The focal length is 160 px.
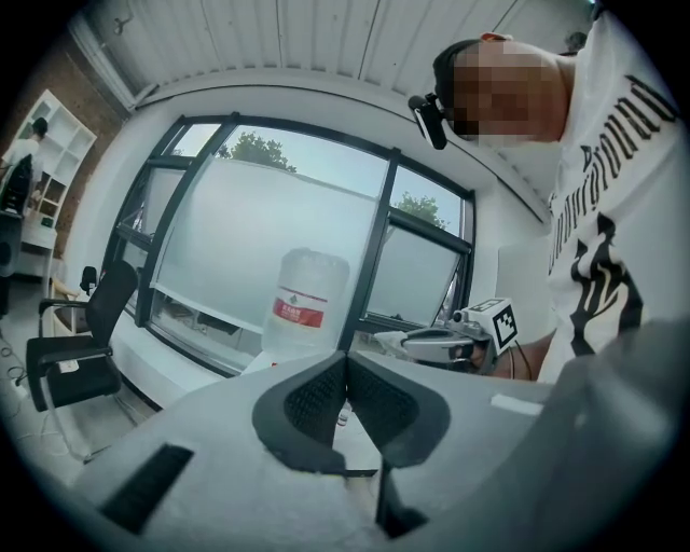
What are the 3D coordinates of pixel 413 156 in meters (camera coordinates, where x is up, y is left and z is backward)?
(1.141, -0.667, -1.327)

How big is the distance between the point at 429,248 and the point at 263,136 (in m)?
1.911

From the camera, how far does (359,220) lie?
122.4 centimetres

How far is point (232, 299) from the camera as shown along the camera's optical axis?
1.041 meters

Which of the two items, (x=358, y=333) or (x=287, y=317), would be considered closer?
(x=287, y=317)

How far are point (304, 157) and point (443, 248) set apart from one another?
1.484 m

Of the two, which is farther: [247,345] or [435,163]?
[435,163]

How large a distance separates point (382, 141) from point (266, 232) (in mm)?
1328

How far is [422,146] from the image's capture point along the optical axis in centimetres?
119.5

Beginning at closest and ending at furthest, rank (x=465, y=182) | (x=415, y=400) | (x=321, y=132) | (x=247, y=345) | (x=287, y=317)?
1. (x=415, y=400)
2. (x=287, y=317)
3. (x=247, y=345)
4. (x=321, y=132)
5. (x=465, y=182)

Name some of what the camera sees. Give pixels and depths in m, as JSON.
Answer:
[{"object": "red label", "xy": [307, 302], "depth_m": 0.522}]

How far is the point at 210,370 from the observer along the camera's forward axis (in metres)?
0.889

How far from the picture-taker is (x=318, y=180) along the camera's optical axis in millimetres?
1216

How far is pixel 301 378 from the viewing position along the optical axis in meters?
0.066

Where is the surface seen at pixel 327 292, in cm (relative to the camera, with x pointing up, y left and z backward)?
(-6.8, 6.2, -55.4)

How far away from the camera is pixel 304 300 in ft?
1.709

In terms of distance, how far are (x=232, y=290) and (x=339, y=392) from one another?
126.4 cm

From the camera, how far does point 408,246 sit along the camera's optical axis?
1.285 meters
